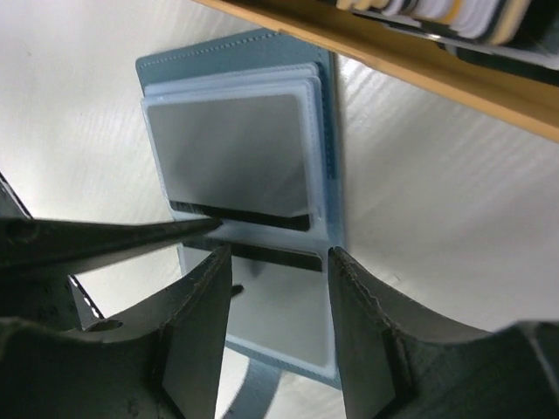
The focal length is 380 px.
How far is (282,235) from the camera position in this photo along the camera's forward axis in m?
0.161

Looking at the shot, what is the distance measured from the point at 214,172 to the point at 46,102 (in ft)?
0.540

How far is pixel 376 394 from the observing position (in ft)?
0.229

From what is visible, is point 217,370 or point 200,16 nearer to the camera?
point 217,370

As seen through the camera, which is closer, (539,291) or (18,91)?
(539,291)

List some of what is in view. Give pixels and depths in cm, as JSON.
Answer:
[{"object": "oval wooden tray", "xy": [482, 96], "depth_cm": 7.8}]

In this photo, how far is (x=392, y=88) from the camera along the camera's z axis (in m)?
0.126

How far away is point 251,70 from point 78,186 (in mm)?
181

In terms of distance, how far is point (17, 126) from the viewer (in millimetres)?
293

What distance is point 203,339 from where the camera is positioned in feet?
0.301

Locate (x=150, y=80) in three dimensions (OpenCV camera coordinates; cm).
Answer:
(-6.3, -6.3, 18.6)

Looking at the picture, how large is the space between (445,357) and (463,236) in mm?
94

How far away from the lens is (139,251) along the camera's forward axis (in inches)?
6.17

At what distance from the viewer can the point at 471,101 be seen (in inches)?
3.00

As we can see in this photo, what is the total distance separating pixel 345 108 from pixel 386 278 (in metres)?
0.068

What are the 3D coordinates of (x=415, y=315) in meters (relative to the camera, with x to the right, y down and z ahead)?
(0.029, 0.023, 0.080)

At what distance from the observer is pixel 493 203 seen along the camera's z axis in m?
0.119

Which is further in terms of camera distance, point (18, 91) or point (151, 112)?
point (18, 91)
